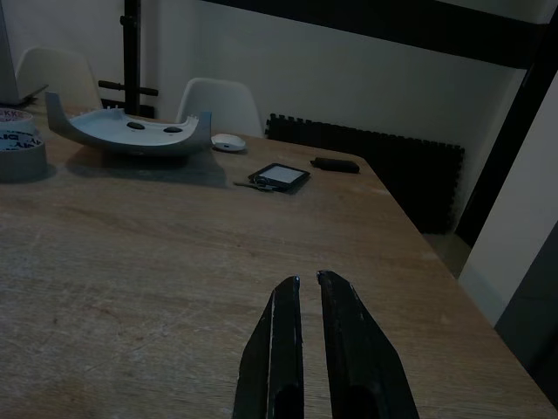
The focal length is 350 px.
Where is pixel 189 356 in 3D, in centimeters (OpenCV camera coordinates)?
(-5.6, 9.4, 21.7)

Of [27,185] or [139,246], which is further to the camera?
[27,185]

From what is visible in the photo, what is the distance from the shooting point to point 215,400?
0.194 m

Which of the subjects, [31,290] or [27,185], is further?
[27,185]

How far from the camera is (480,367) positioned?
0.841 feet

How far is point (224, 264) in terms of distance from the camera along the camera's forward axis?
1.031 ft

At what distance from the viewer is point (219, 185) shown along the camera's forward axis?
479mm

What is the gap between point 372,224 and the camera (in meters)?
0.456

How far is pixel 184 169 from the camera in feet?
1.661

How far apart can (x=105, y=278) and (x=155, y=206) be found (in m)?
0.133

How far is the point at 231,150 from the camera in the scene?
63.0 centimetres

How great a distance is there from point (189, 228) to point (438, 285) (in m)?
0.259

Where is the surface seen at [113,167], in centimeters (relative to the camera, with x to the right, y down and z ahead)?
(-22.3, -5.2, 46.6)

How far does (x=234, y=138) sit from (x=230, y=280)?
396 mm

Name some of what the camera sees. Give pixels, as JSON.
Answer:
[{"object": "tabletop", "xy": [307, 279]}]

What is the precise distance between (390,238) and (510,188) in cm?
42.3

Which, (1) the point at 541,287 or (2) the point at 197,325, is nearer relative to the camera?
(2) the point at 197,325

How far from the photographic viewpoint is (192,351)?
0.221 m
